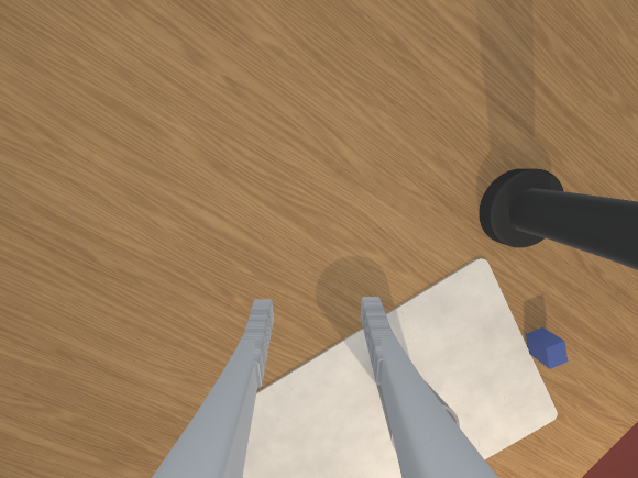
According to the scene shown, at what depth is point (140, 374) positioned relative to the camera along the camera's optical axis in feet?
1.154

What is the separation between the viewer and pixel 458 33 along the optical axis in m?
0.310

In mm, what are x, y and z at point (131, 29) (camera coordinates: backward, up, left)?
(-269, 191, 172)

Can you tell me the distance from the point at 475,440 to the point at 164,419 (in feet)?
1.453

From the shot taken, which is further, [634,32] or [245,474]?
[245,474]

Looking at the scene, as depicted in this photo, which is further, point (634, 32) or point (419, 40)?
point (634, 32)

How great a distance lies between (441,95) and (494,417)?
448 millimetres

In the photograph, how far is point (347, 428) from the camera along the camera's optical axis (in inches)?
16.19

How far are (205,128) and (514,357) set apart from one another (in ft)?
1.598

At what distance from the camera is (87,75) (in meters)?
0.272

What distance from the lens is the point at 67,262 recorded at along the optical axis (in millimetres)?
309

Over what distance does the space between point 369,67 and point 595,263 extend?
383 mm

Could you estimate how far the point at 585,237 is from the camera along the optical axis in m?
0.256

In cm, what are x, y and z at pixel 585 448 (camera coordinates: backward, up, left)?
(-48.9, -33.7, -42.5)

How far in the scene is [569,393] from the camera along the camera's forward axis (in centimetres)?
45.5

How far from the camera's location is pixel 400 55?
0.307 metres
